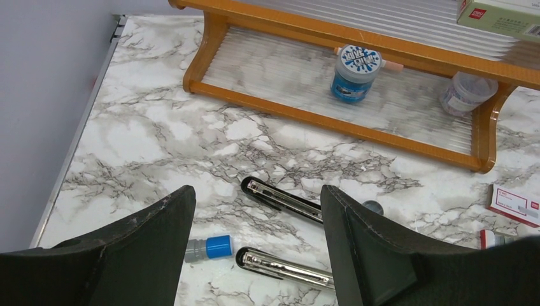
Question: On which side, left or right, of the fingers is the blue-lidded jar at pixel column 358, row 62? Reply in plain English.
Answer: To center on the blue-lidded jar at pixel column 358, row 62, the arm must translate right.

Question: Relative to the hand, does the small blue cap fall on the left or right? Reply in plain English.
Answer: For alignment with the small blue cap, the direction of travel is left.

Question: how much further does the gripper need to advance to be level with the red-and-white box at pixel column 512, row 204
Reply in plain English.
Answer: Moving straight along its axis, the tool tip reaches the level of the red-and-white box after 12 cm.

Question: In this wrist-cam shot, is the red-and-white box on the left or the right side of the fingers? Reply in plain English.
Answer: With the gripper as reference, the red-and-white box sits to the right.

Question: Moving forward 10 cm along where it's aimed, does the hand stay short of the blue-lidded jar at pixel column 358, row 62? True or false?
Answer: true

Question: How far ahead of the fingertips, in the direction they point, is the small blue cap? Reply in plain English.
Answer: The gripper's remaining advance to be level with the small blue cap is 6 cm.

